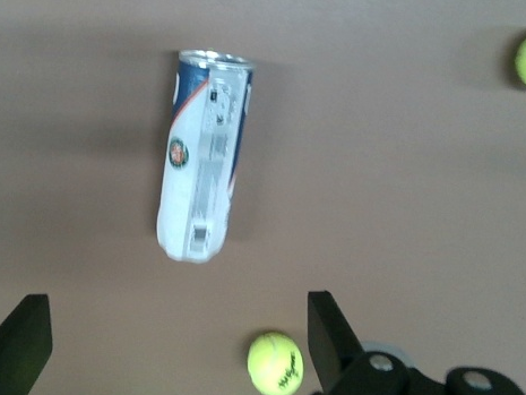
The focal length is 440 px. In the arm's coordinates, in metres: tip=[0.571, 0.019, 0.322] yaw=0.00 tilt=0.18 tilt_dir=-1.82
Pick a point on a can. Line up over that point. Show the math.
Can: pixel (208, 155)
Where the gripper would land: (205, 126)
Gap right in the picture ≈ 0.003 m
Gap up in the picture ≈ -0.029 m
Picture right, in the arm's axes = (cos(yaw), sin(yaw)) = (cos(0.00), sin(0.00)) = (1.000, 0.000)
Picture up, in the arm's axes = (-sin(yaw), cos(yaw)) = (0.000, 1.000)
Move = gap right × picture right + gap up × picture up = 0.003 × (1.000, 0.000) + (-0.029) × (0.000, 1.000) = (0.003, -0.029) m
Target = tip + move = (0.571, 0.019) + (0.003, -0.029) = (0.574, -0.010) m
Distance to move = √(0.003² + (-0.029)²) = 0.029 m
Lined up before moving (within 0.02 m)? 0.029 ≥ 0.02, so no
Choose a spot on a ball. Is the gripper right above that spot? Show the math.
Ball: pixel (274, 366)
Where the gripper would land: (205, 126)
Gap right in the picture ≈ 0.075 m
Gap up in the picture ≈ -0.298 m
Picture right, in the arm's axes = (cos(yaw), sin(yaw)) = (cos(0.00), sin(0.00)) = (1.000, 0.000)
Picture up, in the arm's axes = (-sin(yaw), cos(yaw)) = (0.000, 1.000)
Move = gap right × picture right + gap up × picture up = 0.075 × (1.000, 0.000) + (-0.298) × (0.000, 1.000) = (0.075, -0.298) m
Target = tip + move = (0.571, 0.019) + (0.075, -0.298) = (0.646, -0.279) m
Distance to move = √(0.075² + (-0.298)²) = 0.307 m
Lined up (within 0.02 m)? 0.307 ≥ 0.02, so no
